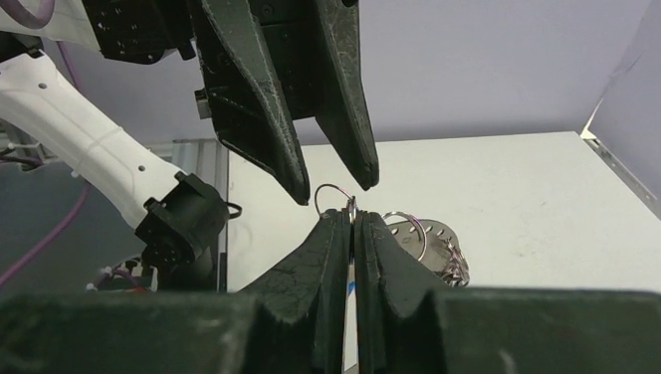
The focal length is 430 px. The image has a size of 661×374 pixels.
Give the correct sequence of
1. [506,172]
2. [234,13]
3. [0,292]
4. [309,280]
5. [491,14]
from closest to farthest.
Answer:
[309,280]
[234,13]
[0,292]
[491,14]
[506,172]

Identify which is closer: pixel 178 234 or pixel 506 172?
pixel 178 234

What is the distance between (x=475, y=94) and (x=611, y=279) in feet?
1.260

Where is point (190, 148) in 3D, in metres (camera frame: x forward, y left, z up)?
(0.754, 0.237, 0.066)

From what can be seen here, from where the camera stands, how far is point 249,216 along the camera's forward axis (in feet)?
2.145

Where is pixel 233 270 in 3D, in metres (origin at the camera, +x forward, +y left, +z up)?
(0.581, 0.126, -0.108)

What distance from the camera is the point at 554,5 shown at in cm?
68.2

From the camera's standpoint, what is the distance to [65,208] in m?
0.643

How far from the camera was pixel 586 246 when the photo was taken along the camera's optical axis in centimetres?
64.0

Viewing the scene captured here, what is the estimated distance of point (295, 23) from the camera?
19.7 centimetres

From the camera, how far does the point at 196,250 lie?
46.2 cm

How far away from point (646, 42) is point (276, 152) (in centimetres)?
85.2

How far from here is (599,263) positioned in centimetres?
61.7

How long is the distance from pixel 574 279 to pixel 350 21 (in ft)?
1.879

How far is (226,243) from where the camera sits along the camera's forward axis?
613 millimetres

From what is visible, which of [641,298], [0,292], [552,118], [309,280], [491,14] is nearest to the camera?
[641,298]

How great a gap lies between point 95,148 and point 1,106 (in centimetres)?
8.9

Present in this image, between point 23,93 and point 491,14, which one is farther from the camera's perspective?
point 491,14

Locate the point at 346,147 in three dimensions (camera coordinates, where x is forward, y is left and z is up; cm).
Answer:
(17.7, -0.7, 1.6)

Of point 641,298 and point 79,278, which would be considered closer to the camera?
point 641,298

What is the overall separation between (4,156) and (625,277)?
0.962 m

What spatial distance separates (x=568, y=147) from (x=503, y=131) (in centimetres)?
13.1

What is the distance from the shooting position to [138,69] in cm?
66.1
